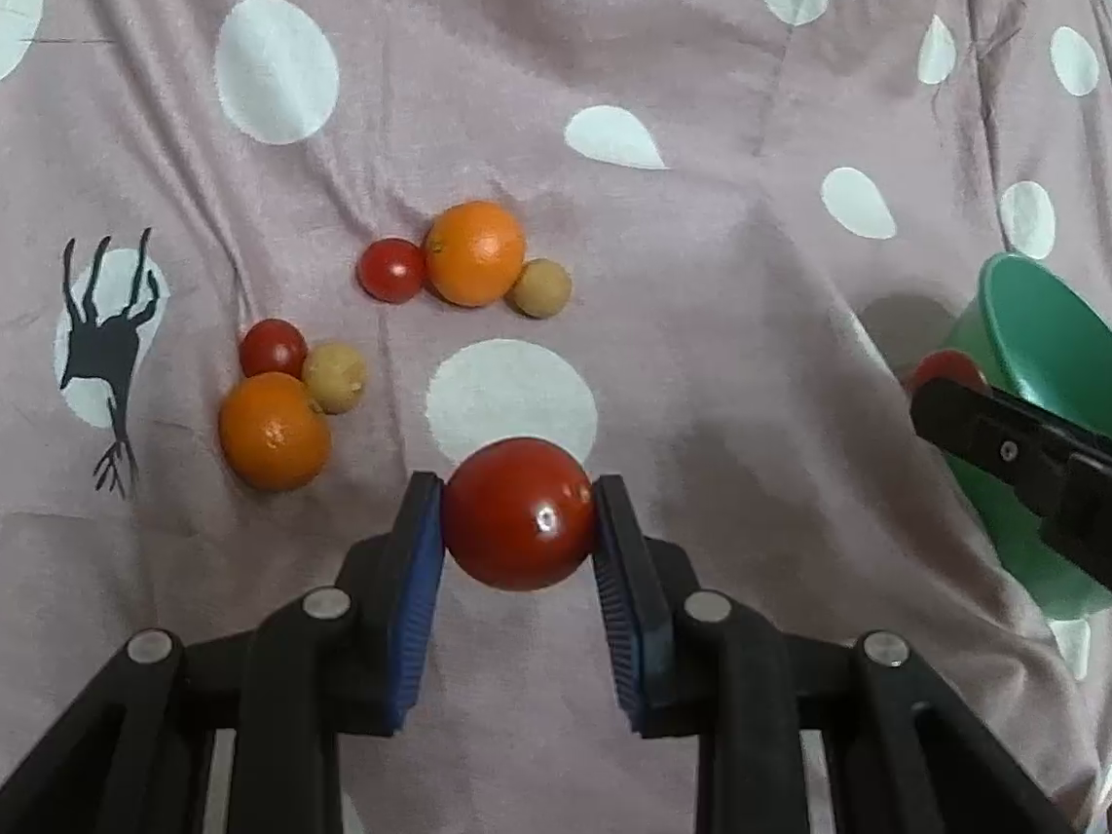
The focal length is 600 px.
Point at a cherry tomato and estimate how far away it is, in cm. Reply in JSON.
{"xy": [519, 504], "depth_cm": 10.6}
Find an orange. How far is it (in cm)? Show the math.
Location: (475, 244)
Edge pixels: (475, 201), (475, 306)
Size in the image = 306 - 201 = 105 px
Actual size ~ 4.5 cm
Depth = focal length * actual size / size in the image = 600 * 4.5 / 105 = 25.7 cm
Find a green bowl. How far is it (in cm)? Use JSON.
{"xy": [1033, 336], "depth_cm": 27.4}
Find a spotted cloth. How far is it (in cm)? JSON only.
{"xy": [200, 2], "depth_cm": 21.1}
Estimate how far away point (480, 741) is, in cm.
14.7
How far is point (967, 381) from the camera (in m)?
0.139
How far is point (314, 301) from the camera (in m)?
0.250
